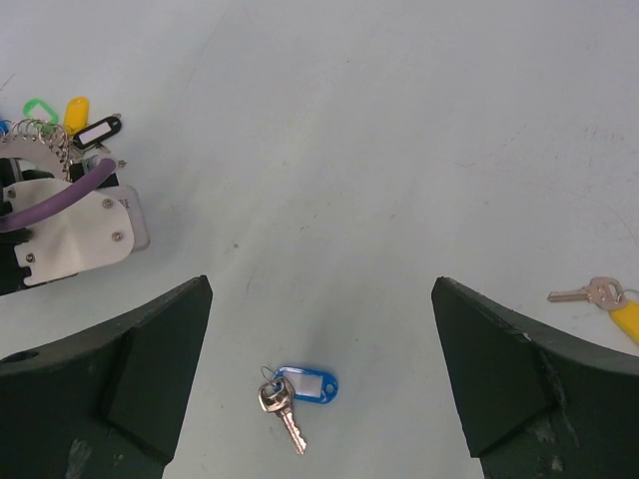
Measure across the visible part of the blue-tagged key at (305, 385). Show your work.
Real size ≈ 2.1 cm
Endpoints: (303, 399), (308, 370)
Size in the image = sqrt((308 - 303)^2 + (399 - 370)^2) = 29 px
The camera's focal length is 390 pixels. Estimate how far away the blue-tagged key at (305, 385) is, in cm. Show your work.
Depth = focal length * real size / size in the image = 390 * 2.1 / 29 = 28.2 cm
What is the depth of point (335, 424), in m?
0.275
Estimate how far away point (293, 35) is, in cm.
41.0
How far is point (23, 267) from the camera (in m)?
0.219
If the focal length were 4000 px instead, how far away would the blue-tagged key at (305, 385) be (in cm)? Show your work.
Depth = focal length * real size / size in the image = 4000 * 2.1 / 29 = 289.7 cm
